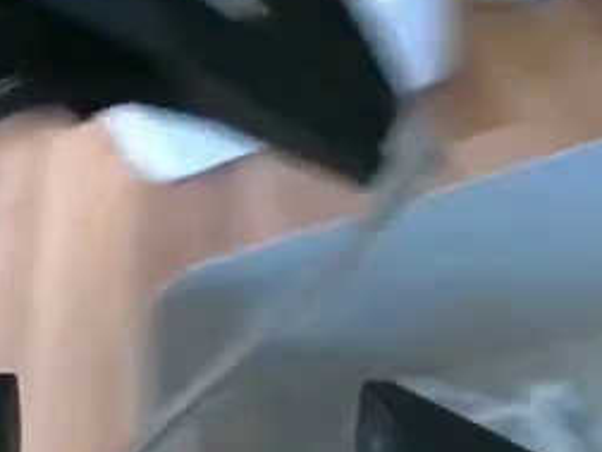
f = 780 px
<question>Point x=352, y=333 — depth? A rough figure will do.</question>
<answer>28cm.</answer>
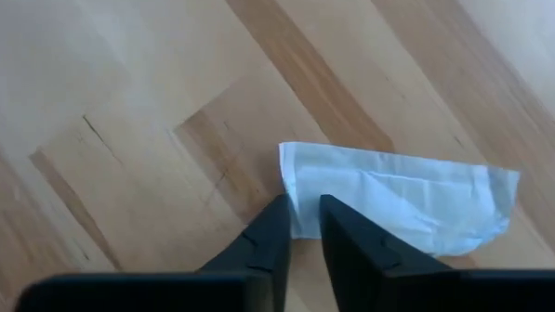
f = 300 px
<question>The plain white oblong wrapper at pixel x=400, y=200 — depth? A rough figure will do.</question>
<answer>10cm.</answer>
